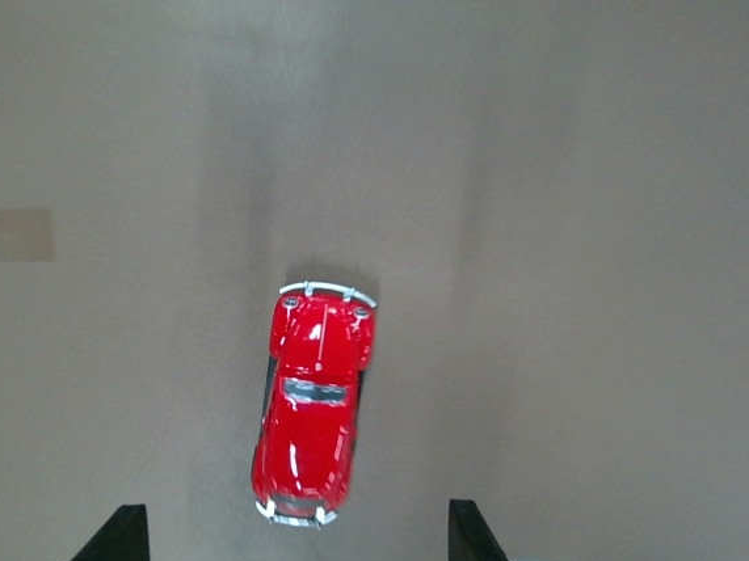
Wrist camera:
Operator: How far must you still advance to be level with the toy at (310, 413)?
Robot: 5.3 centimetres
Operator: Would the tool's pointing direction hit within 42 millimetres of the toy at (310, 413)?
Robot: yep
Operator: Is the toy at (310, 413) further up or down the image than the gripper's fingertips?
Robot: up
